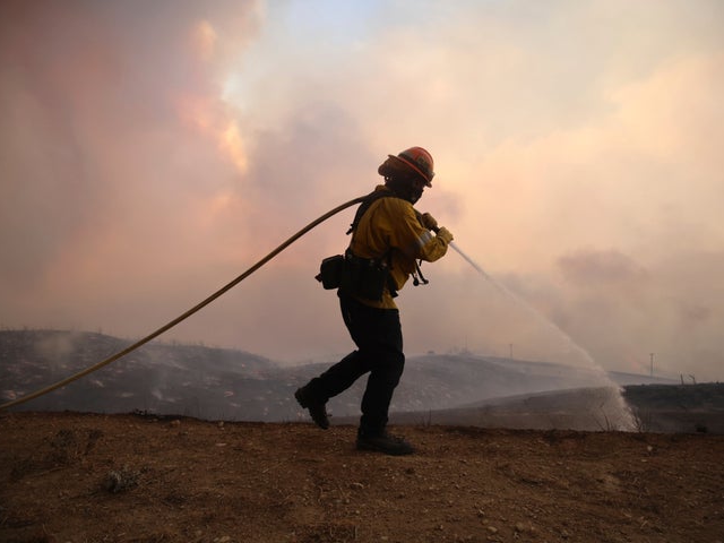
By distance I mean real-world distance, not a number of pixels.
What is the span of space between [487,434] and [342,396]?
5837 cm

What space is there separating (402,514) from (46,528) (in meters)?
2.20

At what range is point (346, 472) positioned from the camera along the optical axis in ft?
11.1

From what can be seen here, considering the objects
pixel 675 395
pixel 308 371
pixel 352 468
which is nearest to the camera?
pixel 352 468

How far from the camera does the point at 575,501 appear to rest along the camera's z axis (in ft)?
9.47

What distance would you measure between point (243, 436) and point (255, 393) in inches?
2047

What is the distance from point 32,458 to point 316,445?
248 cm

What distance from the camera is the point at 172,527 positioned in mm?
2689

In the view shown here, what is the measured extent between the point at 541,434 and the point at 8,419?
6.45 m

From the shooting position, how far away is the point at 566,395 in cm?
2766

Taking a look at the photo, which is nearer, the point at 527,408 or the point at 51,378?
the point at 527,408

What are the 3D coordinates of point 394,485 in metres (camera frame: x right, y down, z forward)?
(0.23, 1.51, 3.10)

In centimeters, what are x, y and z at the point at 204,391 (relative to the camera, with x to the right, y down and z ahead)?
(-1818, 1392, 5181)

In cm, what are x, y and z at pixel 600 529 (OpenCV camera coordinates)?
(139, 150, 252)

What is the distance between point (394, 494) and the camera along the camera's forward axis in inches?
117

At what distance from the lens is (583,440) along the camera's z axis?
14.5ft

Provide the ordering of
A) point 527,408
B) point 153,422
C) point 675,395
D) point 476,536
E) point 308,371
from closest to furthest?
point 476,536 < point 153,422 < point 675,395 < point 527,408 < point 308,371

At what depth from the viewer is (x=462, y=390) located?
70703 millimetres

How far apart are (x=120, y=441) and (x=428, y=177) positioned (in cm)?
402

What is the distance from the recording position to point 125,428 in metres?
5.18

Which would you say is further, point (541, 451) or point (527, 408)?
point (527, 408)

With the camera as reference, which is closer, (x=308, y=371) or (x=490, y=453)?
(x=490, y=453)

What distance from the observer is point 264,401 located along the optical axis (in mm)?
52589
